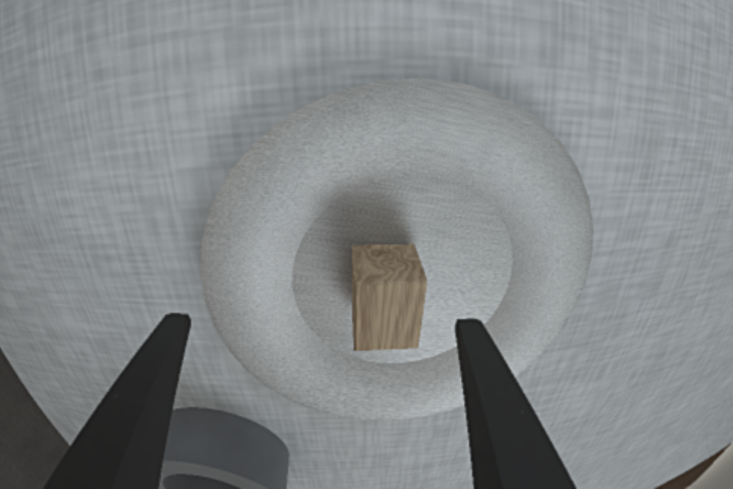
Q1. Could you estimate how far the block is from the fingertips of the gripper (cm)? Roughly is fine. Number only.
A1. 5

Q2. Is the target, the plate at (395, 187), left or right of where the fingers are?
A2. right

Q3. What is the depth value of the plate (cm)? Roughly is fine. Number only.
A3. 17

Q4. How far is the point at (581, 223) displaced sideways from the gripper fingers (cm)? Roughly is fine. Number only. Use signs: + is right.
A4. 12

Q5. How big is the sideways gap from the hand to the roll of tape at (222, 453), and which way (cm)? Roughly is fine. Number only. Positive means right.
A5. -8

